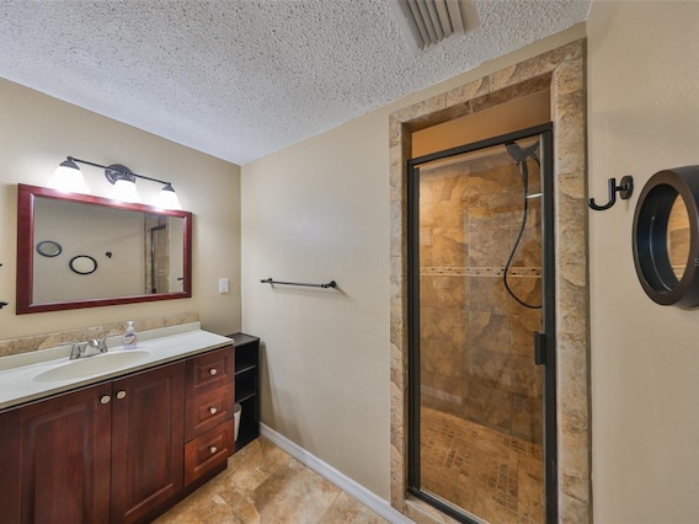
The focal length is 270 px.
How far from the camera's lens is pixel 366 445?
1.57 meters

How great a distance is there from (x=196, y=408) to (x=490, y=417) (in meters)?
2.04

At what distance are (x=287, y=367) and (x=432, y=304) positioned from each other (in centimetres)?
115

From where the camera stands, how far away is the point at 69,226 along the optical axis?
1.47 meters

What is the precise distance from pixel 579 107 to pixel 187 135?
217cm

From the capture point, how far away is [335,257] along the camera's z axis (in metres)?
1.70

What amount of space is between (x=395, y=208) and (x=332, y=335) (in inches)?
34.9

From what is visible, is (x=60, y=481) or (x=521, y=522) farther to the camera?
(x=521, y=522)

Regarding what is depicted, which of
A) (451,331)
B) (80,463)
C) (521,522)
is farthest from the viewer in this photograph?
(451,331)

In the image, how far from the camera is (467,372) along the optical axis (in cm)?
211

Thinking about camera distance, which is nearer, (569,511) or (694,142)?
(694,142)

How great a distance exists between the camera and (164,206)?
1.83 meters

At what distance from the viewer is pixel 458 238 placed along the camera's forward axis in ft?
6.60

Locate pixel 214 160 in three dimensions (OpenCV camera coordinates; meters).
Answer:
(-1.11, -0.83, 2.15)

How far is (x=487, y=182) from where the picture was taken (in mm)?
1833

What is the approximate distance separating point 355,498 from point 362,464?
21 centimetres

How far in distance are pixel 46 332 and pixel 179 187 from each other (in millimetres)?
1141

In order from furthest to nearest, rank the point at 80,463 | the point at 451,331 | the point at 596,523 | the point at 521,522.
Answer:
1. the point at 451,331
2. the point at 521,522
3. the point at 80,463
4. the point at 596,523

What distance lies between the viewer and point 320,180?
1769 millimetres

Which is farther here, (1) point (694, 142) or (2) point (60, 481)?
(2) point (60, 481)

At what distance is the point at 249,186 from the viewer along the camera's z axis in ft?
7.40

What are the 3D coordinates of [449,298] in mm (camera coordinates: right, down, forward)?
(758, 277, 2034)

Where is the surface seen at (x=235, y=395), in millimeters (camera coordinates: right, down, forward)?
(-891, 1041, 2050)
